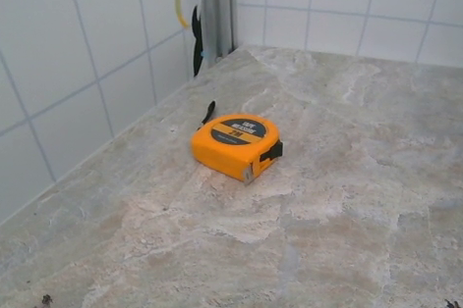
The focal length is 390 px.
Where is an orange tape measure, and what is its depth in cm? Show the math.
Position in the image: (236, 146)
Endpoints: (199, 127), (276, 159)
Span in pixels = √((276 − 199)² + (159 − 127)²) = 83 px
Actual span ≈ 6.2 cm
Depth = focal length × actual span / span in pixels = 390 × 6.2 / 83 = 29.1 cm
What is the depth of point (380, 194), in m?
0.26
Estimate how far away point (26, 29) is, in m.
0.29
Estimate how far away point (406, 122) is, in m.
0.33
